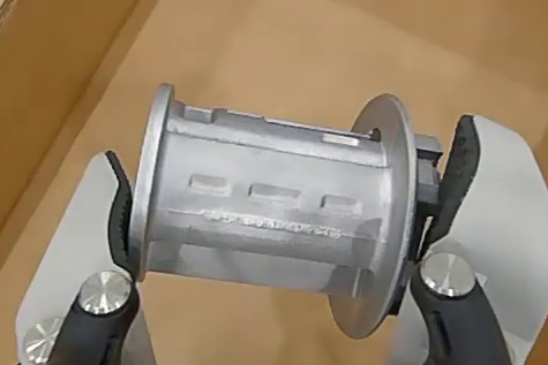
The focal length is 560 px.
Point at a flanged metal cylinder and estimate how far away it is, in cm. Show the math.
Position in the image: (249, 198)
Edges: (135, 179), (412, 222)
Size in pixels = √((412 − 135)² + (222 − 179)²) = 280 px
Real size ≈ 5.2 cm
Depth = focal length × real size / size in pixels = 560 × 5.2 / 280 = 10.4 cm
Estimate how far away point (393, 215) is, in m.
0.11
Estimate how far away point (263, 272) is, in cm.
11.4
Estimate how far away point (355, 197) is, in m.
0.11
